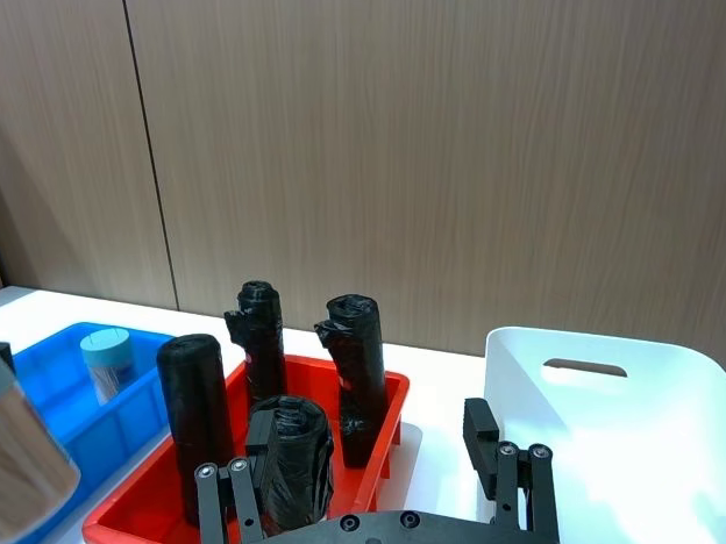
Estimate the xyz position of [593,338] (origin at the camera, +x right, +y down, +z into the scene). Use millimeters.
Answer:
(220, 64, 436)

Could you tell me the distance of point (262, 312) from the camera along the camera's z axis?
1.404 feet

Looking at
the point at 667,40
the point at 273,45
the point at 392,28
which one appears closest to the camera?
the point at 667,40

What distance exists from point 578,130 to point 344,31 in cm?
28.6

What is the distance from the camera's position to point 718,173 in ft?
1.536

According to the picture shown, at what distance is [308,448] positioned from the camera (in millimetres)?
244

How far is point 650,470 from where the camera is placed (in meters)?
0.418

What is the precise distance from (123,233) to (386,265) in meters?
0.435

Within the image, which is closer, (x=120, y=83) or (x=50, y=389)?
(x=50, y=389)

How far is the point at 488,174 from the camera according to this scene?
1.765 ft

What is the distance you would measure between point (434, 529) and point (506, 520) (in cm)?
2.8

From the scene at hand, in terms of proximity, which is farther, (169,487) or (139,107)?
(139,107)

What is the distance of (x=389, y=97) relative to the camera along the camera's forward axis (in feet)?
1.775

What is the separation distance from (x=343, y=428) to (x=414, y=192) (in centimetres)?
29.8

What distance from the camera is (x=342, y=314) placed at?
38.7 centimetres

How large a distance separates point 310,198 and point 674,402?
0.466 meters

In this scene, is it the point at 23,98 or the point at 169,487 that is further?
the point at 23,98

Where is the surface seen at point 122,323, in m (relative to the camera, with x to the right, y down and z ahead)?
(-0.379, 0.082, 0.715)

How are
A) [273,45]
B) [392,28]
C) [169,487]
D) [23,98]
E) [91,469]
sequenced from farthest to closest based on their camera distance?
[23,98], [273,45], [392,28], [91,469], [169,487]

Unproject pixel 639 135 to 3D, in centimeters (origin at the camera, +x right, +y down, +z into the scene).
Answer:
(28.9, -14.3, 47.7)

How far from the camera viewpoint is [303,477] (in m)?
0.248

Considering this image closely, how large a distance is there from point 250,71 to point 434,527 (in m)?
0.595

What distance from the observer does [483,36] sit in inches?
19.26
